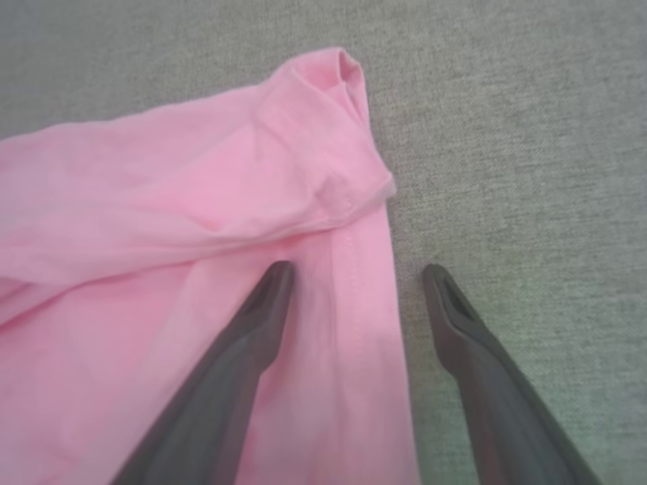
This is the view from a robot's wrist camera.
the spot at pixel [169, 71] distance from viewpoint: 0.141 metres.
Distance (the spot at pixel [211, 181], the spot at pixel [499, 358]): 0.099 metres.
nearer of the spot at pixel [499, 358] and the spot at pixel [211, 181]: The spot at pixel [499, 358].
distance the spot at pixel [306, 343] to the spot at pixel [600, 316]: 0.079 metres.
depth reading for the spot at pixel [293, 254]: 0.105 metres.
